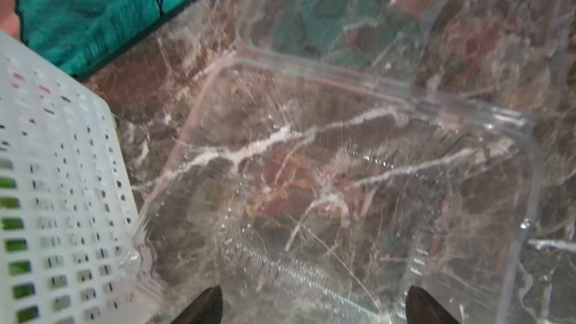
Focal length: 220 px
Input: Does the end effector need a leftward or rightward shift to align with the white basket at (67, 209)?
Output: left
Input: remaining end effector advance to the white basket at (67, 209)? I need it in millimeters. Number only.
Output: 48
